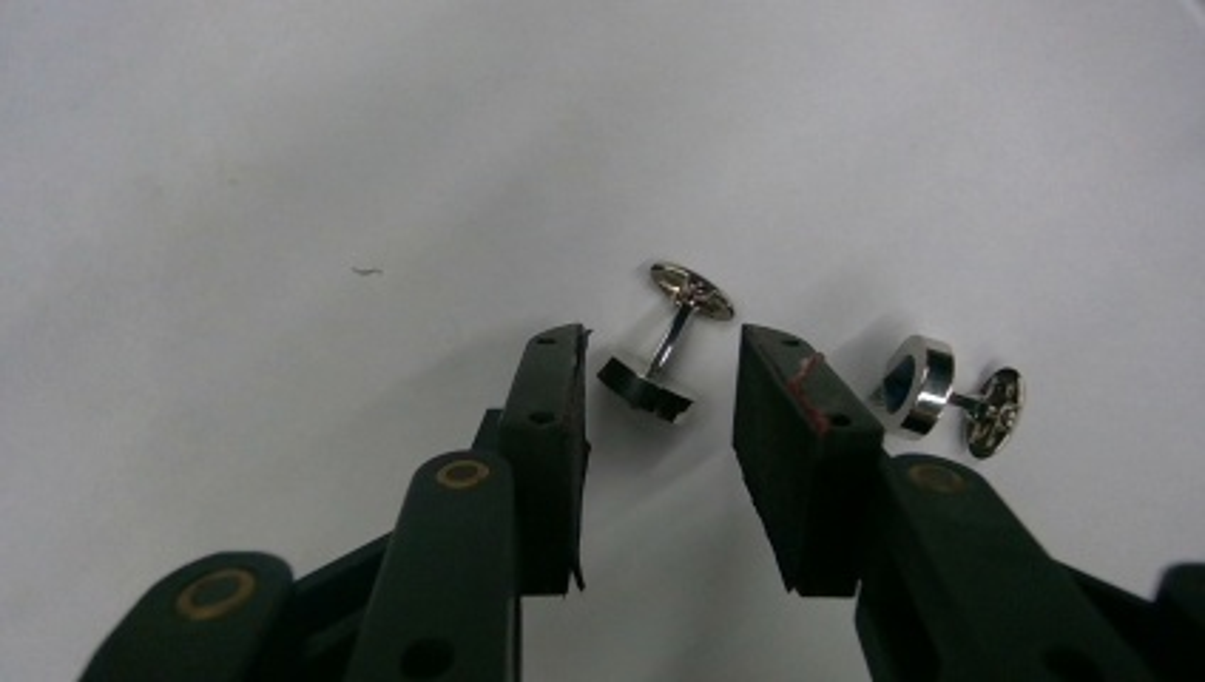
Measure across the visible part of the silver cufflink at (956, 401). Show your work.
True span ≈ 2.6 cm
Opposite edges: (884, 374), (1017, 424)
Apparent span = √((1017 − 884)² + (424 − 374)²) = 142 px
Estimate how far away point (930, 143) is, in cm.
11.3
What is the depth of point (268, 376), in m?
0.117
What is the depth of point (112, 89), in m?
0.115
